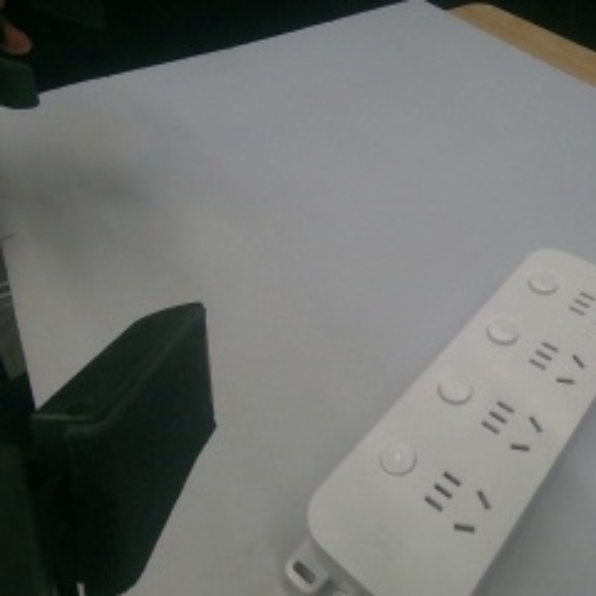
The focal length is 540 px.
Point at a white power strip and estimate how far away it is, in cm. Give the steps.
Position in the image: (418, 502)
Endpoints: (401, 397), (538, 486)
Span in the image = √((538 − 401)² + (486 − 397)²) = 163 px
Real span ≈ 6.6 cm
Distance from the camera = focal length × real span / span in the image = 540 × 6.6 / 163 = 21.9 cm
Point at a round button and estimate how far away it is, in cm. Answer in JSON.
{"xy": [396, 455], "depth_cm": 22.1}
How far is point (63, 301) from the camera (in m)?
0.326
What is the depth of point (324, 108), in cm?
48.5
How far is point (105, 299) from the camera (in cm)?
32.7
